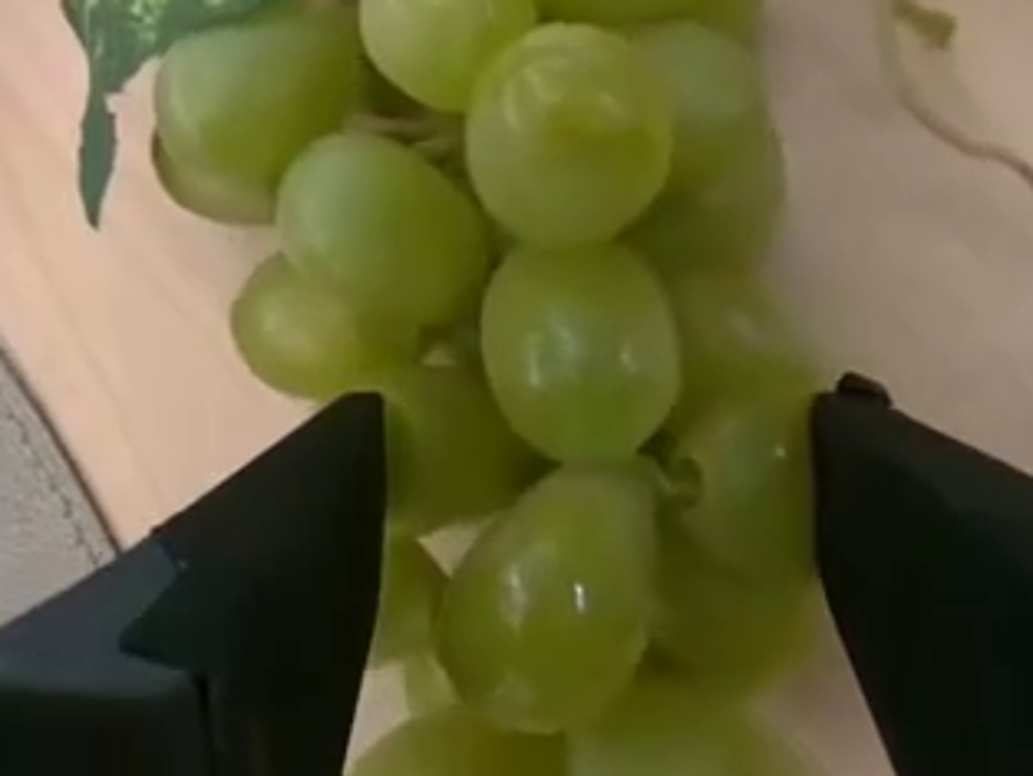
(1) I need the width of one of the green grapes. Tell me briefly.
Solution: Around 0.7 in across.
(2) what depth is the green grapes at
Tell me briefly.
Solution: It's roughly 3.6 in from the lens.
